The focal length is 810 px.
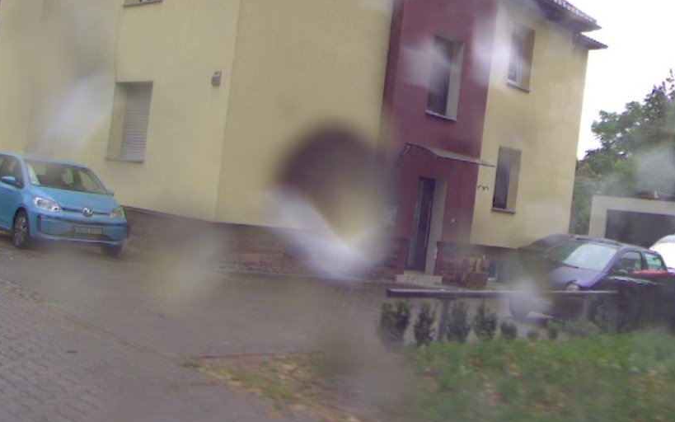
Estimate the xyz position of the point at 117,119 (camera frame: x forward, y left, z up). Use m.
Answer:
(17.13, 4.40, 1.79)

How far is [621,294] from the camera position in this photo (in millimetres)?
10904

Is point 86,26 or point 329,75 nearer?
point 329,75

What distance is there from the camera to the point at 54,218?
43.6ft

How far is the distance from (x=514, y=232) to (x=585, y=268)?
6.09 m

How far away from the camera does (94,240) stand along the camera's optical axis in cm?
1372

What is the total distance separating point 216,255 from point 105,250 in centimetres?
181

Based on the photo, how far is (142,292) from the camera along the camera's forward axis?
34.5 ft

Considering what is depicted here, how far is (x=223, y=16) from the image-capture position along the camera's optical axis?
14.5 metres

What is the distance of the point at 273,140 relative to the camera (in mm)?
14802

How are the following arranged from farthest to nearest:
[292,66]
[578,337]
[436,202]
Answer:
[436,202] → [292,66] → [578,337]

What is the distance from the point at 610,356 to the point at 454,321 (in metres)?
1.69

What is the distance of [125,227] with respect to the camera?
1408 cm

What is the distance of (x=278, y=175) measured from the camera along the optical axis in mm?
14971

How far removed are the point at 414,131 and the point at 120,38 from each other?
20.3 ft

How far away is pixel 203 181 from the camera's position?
47.5ft

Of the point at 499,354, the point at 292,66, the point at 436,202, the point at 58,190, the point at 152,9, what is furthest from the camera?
the point at 436,202

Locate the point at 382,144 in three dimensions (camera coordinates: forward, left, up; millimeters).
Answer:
(16487, -925, 1302)

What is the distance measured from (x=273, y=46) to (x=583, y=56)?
11.8 meters

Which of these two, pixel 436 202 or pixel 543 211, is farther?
pixel 543 211

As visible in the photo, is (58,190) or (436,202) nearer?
(58,190)

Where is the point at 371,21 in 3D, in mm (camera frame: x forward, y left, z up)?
(16189, -698, 3616)

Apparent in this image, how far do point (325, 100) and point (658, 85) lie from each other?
51167 mm
